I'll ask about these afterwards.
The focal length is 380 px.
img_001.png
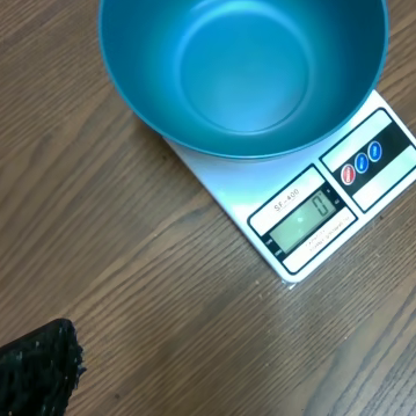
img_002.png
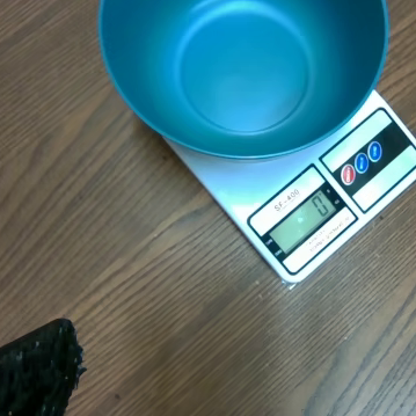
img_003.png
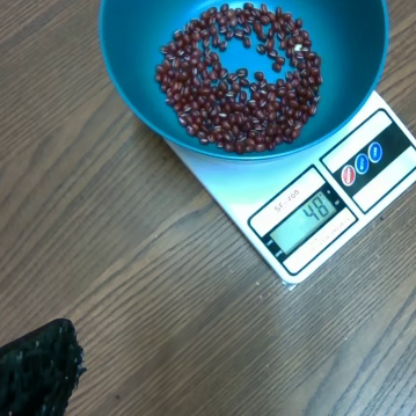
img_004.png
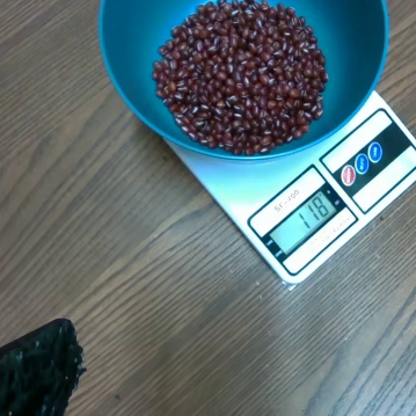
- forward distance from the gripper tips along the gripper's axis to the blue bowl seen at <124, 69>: 7 inches
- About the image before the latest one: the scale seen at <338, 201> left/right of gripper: Right
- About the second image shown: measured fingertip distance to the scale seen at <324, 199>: 8 inches
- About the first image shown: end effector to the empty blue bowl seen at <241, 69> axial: 9 inches
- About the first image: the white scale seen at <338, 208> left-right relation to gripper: Right
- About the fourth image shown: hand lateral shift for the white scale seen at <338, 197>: Right: 2 inches
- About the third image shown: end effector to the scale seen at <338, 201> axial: 8 inches
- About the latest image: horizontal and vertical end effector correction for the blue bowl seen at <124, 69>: Left: 3 inches, then up: 2 inches
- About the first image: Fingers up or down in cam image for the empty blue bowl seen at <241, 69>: Up
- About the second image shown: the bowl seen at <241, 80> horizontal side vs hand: Left
